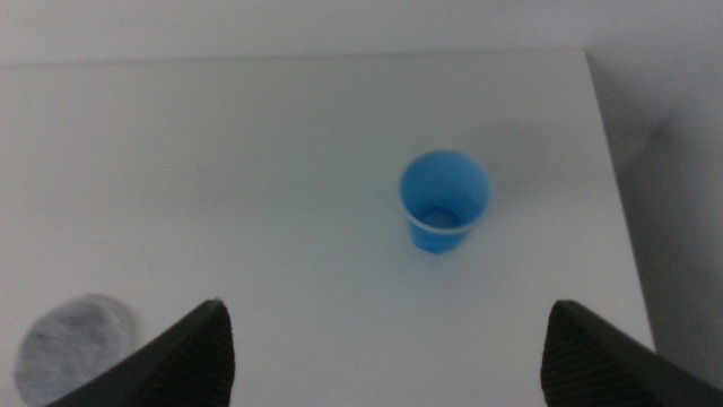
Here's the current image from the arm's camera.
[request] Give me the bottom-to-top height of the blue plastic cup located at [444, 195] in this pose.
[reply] I'd say 3.0 inches.
